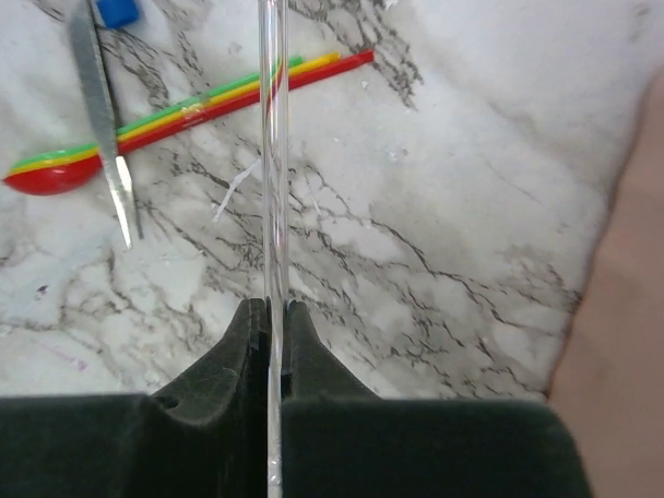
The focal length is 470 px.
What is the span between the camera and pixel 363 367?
0.218m

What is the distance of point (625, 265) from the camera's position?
0.179m

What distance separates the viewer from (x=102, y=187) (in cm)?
18.0

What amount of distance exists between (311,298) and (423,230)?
0.054m

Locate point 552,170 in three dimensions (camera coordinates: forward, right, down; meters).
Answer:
(0.191, 0.086, -0.031)

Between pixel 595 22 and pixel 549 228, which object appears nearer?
pixel 595 22

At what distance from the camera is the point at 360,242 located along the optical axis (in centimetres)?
19.7

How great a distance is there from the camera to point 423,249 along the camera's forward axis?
0.654ft

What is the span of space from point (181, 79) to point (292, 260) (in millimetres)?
82

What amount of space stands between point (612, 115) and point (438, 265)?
8.6cm

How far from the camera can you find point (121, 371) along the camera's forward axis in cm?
21.0

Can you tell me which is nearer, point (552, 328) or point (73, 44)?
point (73, 44)

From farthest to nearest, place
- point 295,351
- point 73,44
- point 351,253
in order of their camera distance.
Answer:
point 351,253
point 73,44
point 295,351

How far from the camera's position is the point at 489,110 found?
18.2 centimetres

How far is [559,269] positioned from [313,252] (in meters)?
0.104

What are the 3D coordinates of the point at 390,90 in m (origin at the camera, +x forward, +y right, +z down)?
(0.176, 0.021, -0.058)

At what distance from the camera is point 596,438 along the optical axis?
182 mm

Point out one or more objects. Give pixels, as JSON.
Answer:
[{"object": "thin glass tube", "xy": [273, 150]}]
